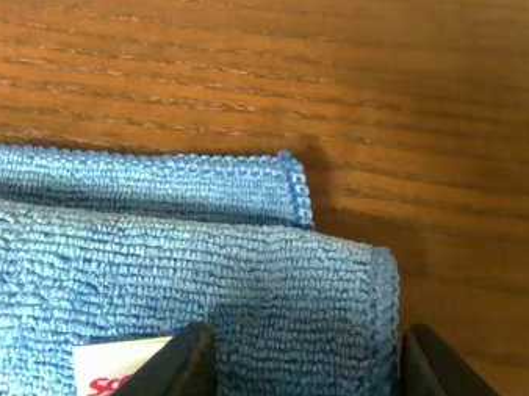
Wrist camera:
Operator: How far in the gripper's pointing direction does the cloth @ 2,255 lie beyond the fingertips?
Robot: Something like 0.011 meters.
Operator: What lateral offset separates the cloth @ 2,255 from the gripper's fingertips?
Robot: 0.059 meters to the left, approximately.
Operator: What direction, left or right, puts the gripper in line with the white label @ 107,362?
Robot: Left, as far as I can tell.
